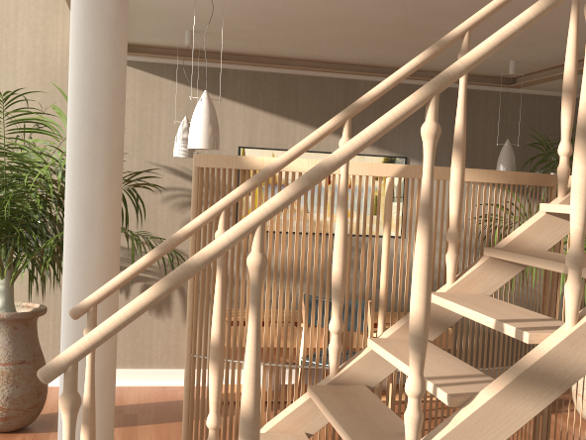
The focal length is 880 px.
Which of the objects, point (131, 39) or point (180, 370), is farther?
point (180, 370)

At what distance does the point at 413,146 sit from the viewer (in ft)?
22.5

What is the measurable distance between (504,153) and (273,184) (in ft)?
10.3

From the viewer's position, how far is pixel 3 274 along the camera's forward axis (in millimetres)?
5269

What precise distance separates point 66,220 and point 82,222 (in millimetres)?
75

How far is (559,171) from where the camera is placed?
322cm

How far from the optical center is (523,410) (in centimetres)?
222

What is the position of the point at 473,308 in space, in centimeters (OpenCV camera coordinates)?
(57, 28, 273)

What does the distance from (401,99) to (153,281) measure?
234cm

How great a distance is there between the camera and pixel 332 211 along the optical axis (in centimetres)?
327

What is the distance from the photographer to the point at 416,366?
218 centimetres

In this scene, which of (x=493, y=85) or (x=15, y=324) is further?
(x=493, y=85)

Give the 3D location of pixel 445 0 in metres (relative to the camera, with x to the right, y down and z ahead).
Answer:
(0.75, -1.07, 4.28)

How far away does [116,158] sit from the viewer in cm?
323

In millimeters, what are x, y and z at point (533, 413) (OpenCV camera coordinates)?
(622, 502, 2228)

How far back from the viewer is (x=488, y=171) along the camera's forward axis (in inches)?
131

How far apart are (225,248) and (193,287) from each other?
137cm

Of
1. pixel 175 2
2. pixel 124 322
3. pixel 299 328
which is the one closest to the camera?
pixel 124 322

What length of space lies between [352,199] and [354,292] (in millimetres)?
350

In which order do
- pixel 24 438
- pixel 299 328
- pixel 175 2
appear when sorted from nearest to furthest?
pixel 299 328
pixel 175 2
pixel 24 438

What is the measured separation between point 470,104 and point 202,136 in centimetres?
355

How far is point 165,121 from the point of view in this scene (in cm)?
652

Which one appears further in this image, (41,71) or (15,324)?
(41,71)
